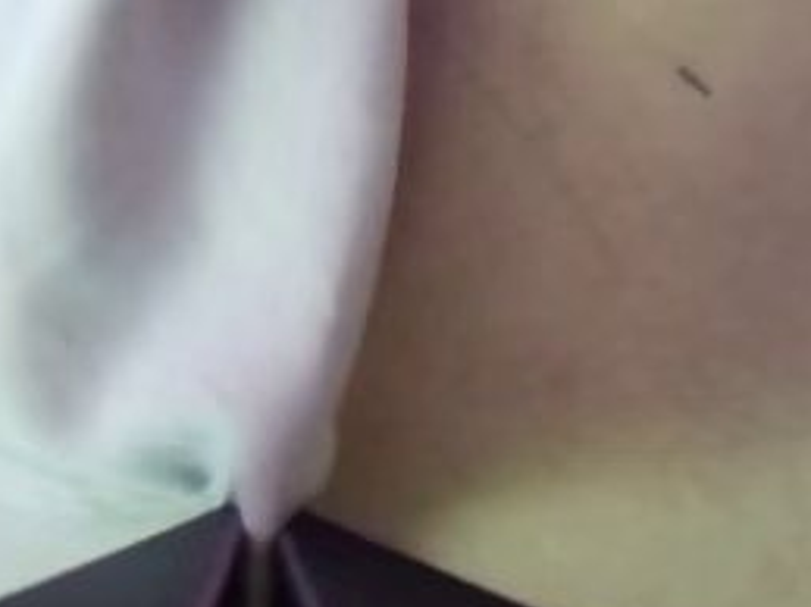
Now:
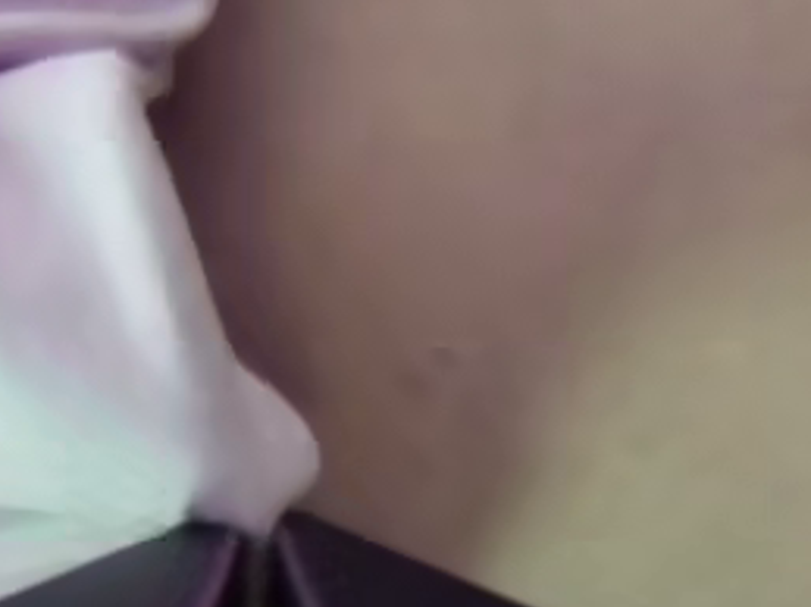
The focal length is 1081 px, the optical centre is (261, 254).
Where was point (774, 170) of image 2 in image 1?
out of view
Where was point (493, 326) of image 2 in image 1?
[800, 12]
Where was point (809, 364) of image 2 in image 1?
out of view
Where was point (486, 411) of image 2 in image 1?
[782, 124]
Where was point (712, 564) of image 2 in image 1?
out of view
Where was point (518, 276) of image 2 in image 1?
out of view
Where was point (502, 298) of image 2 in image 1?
out of view
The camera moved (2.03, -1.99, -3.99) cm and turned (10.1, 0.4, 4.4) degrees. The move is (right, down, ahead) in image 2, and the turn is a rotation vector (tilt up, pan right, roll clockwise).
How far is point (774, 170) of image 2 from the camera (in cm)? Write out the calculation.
Same point in image 1: out of view, so can't triangulate
Estimated depth: about 12.5 cm
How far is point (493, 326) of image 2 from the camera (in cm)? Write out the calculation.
Same point in image 1: (800, 12)
Lens distortion: too large to triangulate
Estimated depth: about 13.6 cm
